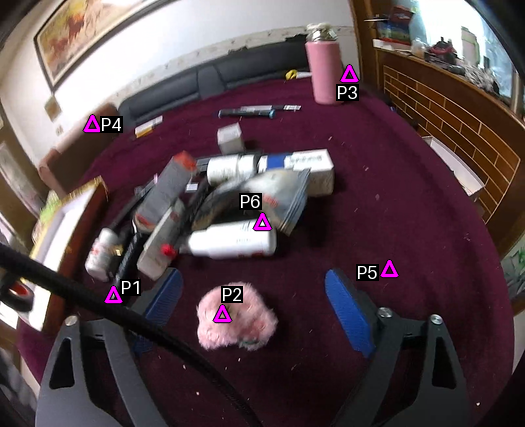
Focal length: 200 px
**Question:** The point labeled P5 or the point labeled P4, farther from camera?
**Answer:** the point labeled P4

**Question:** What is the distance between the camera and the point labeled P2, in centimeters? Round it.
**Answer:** 12cm

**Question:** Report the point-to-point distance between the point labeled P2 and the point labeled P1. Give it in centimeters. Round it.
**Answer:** 14cm

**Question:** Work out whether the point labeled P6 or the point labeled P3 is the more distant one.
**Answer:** the point labeled P3

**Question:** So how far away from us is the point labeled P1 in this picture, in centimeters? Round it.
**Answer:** 17cm

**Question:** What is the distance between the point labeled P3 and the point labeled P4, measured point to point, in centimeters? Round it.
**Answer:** 206cm

